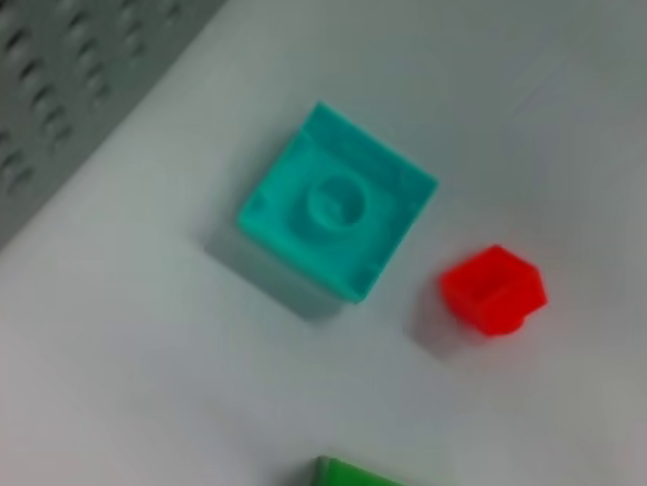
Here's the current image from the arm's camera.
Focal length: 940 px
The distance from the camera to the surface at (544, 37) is 22.4 centimetres.
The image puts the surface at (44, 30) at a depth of 12.9 centimetres.
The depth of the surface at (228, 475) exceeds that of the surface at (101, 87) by 2.7 centimetres.
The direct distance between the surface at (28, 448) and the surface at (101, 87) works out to 7.5 centimetres.
